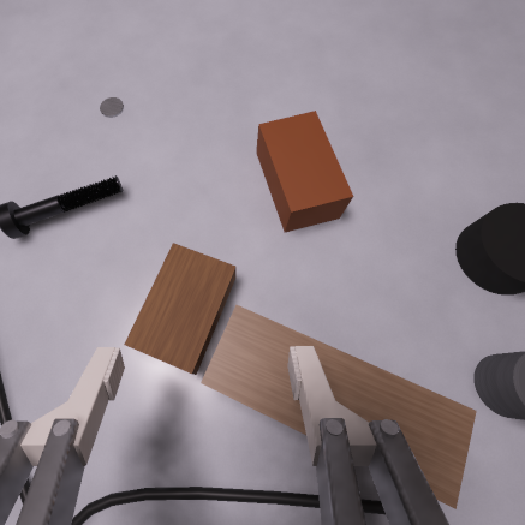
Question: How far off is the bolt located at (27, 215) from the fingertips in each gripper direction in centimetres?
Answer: 11.8 cm left, then 0.8 cm up, then 10.8 cm forward.

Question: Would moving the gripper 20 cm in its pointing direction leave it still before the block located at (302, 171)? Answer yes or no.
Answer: No.

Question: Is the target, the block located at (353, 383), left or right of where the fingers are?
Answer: Right.

